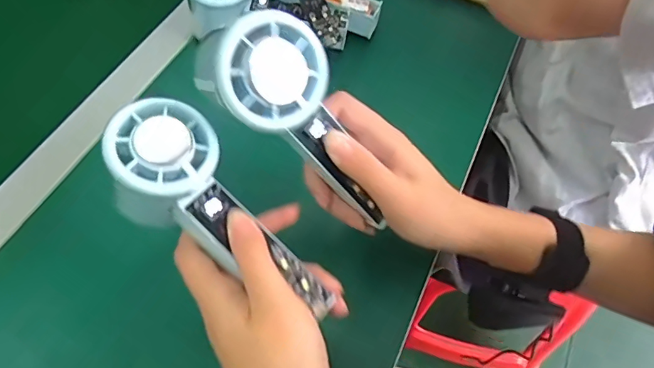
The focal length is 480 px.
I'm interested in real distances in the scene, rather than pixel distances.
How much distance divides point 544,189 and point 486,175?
0.198 ft

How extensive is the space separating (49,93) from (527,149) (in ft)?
3.345

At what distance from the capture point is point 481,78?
0.499 meters

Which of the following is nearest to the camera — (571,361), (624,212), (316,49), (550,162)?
(316,49)

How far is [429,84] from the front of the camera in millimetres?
509

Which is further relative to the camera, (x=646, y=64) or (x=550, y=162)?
(x=550, y=162)

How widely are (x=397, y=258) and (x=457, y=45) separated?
24.4 cm

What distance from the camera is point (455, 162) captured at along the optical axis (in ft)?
1.738

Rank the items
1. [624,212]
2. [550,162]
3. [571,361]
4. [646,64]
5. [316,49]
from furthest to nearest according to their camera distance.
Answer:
1. [571,361]
2. [550,162]
3. [624,212]
4. [646,64]
5. [316,49]

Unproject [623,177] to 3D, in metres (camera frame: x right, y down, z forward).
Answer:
(0.278, -0.006, 0.451)

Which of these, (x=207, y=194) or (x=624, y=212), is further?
(x=624, y=212)

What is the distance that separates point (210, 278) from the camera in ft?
0.867

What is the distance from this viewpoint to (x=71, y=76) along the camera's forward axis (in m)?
1.087

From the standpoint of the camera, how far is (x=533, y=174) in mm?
519

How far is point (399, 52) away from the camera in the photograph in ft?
1.631

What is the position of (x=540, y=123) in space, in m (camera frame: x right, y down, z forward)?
(0.231, -0.065, 0.523)

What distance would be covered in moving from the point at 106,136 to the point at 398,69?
0.331 m

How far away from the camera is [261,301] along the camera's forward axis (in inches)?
9.37

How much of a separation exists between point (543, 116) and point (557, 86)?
0.035 meters

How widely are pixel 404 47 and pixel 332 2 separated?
8.6 centimetres

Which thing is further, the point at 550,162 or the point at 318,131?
the point at 550,162

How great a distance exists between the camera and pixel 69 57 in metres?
1.064

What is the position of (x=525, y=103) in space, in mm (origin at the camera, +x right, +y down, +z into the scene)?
(221, -90, 537)
